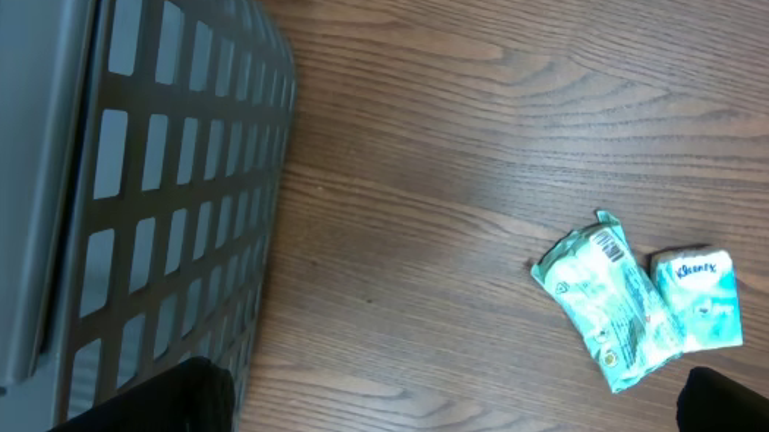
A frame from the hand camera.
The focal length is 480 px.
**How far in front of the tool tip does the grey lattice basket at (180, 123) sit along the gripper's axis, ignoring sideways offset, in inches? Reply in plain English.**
Moving straight along its axis, the tool tip reaches the level of the grey lattice basket at (180, 123) after 4 inches.

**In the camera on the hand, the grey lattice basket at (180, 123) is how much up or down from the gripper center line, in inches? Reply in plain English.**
According to the wrist camera, the grey lattice basket at (180, 123) sits relative to the claw's center line at 1 inch up.

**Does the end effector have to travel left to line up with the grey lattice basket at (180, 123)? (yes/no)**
yes

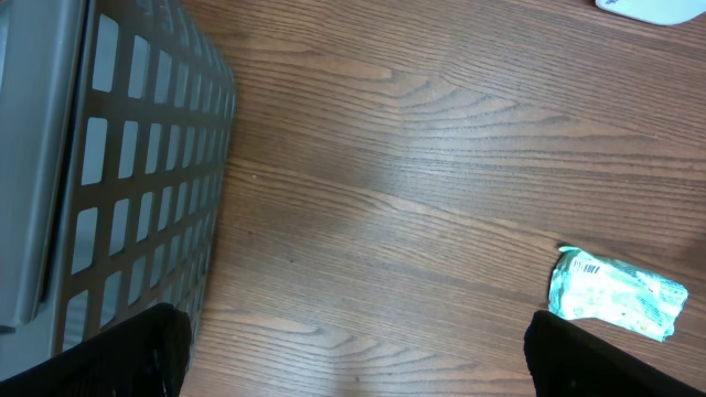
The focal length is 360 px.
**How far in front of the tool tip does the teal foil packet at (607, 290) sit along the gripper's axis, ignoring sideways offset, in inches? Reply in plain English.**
Moving straight along its axis, the tool tip reaches the level of the teal foil packet at (607, 290) after 9 inches.

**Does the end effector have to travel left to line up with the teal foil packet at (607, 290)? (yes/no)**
no

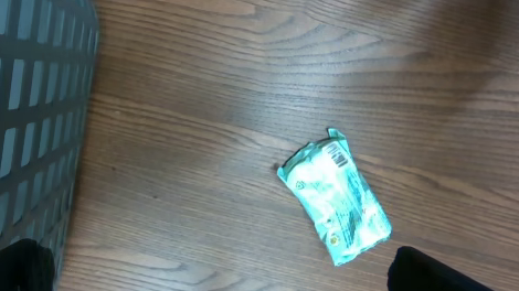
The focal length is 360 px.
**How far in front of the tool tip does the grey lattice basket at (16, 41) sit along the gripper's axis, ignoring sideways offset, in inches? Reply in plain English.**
Moving straight along its axis, the tool tip reaches the level of the grey lattice basket at (16, 41) after 4 inches.

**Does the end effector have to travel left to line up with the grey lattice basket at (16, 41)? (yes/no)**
yes

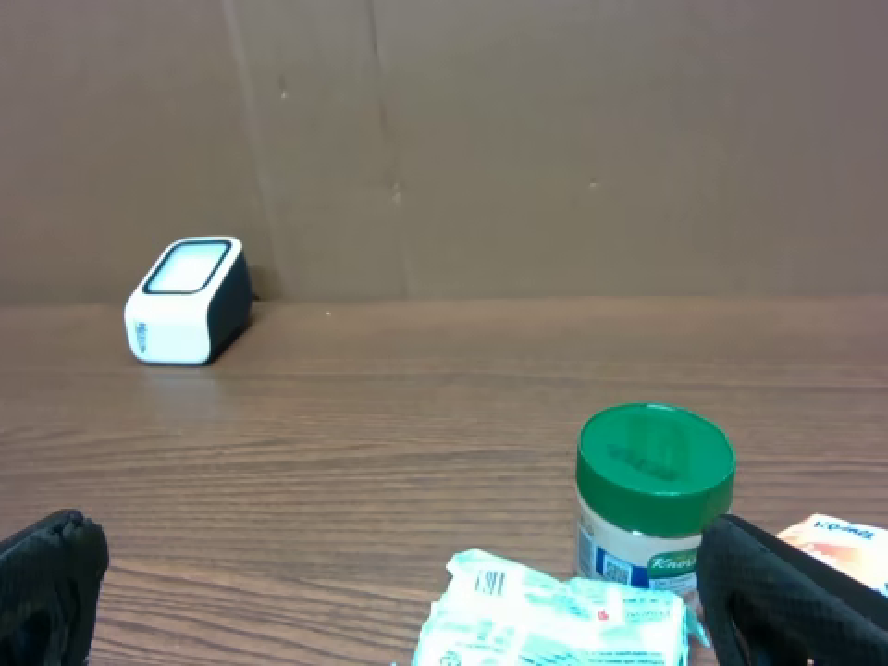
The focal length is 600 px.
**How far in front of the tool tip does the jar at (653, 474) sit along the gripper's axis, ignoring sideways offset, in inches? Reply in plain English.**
Moving straight along its axis, the tool tip reaches the level of the jar at (653, 474) after 5 inches.

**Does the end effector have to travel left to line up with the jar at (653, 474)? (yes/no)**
no

